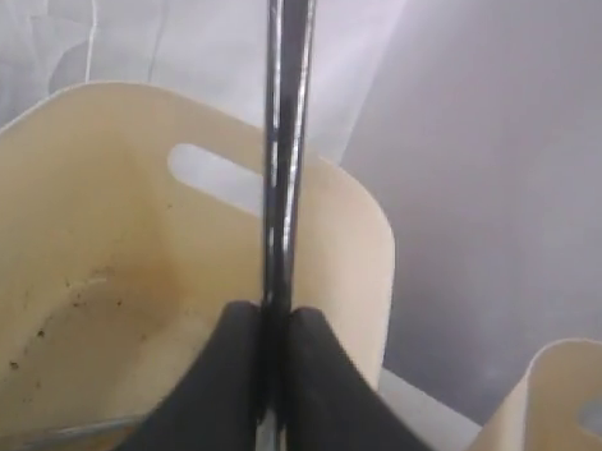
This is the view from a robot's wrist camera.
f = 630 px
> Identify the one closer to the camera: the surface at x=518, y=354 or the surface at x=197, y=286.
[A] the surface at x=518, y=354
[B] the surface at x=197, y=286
B
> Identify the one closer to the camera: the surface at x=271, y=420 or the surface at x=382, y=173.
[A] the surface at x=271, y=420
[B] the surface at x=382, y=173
A
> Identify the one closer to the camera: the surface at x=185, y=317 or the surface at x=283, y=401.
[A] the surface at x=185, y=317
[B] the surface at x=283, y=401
B
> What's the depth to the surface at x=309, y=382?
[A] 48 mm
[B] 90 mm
B
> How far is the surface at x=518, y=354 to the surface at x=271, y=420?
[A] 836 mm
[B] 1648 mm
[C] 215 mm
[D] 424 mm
D
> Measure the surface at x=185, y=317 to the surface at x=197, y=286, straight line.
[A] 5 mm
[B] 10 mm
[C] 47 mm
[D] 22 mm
D
